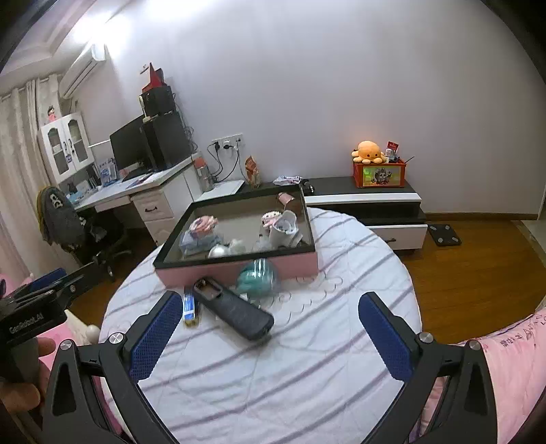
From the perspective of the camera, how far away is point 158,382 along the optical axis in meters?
0.202

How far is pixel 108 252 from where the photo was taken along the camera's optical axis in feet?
5.300

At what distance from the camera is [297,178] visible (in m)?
1.427

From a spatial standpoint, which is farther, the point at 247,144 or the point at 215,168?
the point at 215,168

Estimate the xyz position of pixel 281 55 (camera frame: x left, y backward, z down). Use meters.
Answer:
(-0.077, -0.972, -1.131)

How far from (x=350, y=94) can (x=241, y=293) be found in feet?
4.420

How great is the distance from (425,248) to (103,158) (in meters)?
3.110

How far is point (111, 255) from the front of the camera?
1683 millimetres

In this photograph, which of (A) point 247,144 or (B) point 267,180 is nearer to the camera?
(A) point 247,144

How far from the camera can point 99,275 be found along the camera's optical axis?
5.05 inches

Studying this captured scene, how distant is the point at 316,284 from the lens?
0.307 m

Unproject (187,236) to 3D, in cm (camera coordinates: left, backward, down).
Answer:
(17.4, -42.8, 0.5)

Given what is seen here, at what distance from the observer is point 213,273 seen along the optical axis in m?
0.328

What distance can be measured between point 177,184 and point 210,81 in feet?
2.524

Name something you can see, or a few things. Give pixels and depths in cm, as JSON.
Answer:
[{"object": "low dark cabinet", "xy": [362, 195], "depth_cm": 112.4}, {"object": "blue flat pack", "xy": [189, 307], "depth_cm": 29.8}]

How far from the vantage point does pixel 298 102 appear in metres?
1.156

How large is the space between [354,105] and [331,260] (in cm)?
123.1

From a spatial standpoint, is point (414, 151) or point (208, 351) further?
point (414, 151)
